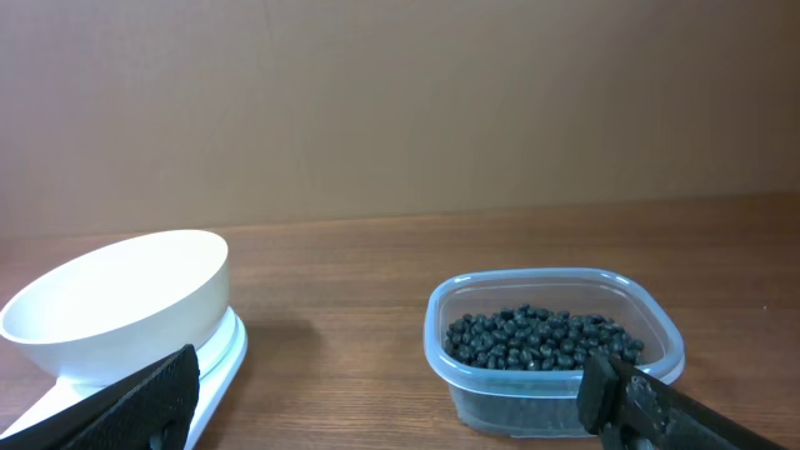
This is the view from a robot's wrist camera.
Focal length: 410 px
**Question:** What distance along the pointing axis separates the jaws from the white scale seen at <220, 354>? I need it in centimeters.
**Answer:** 19.4 cm.

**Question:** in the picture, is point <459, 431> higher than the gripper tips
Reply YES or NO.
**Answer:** NO.

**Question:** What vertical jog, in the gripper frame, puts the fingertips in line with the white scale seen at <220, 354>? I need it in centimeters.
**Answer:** Down by 17.3 cm.

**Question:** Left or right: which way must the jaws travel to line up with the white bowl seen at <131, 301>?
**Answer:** Left.

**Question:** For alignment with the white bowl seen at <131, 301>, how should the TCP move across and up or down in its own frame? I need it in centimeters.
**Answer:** Left by 26.7 cm and down by 16.7 cm.

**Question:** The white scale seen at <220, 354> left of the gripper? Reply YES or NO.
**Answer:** YES.

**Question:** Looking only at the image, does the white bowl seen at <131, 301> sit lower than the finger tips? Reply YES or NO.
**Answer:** NO.

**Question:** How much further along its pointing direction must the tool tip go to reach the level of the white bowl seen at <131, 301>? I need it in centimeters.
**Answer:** 26.1 cm.

